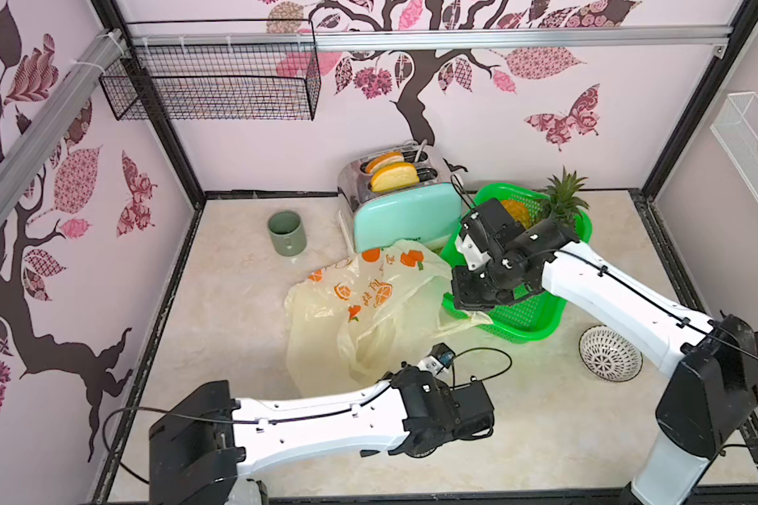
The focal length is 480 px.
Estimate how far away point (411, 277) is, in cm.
92.7
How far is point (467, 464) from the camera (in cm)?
82.1
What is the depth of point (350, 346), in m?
0.851
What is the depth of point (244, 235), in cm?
115.7
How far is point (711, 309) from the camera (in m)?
1.059
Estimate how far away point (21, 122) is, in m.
0.705
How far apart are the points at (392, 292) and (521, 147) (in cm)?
53.3
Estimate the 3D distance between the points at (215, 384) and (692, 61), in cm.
110.6
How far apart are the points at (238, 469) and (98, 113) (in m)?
0.738
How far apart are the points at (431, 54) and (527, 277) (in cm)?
58.2
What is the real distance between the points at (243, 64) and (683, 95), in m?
0.963
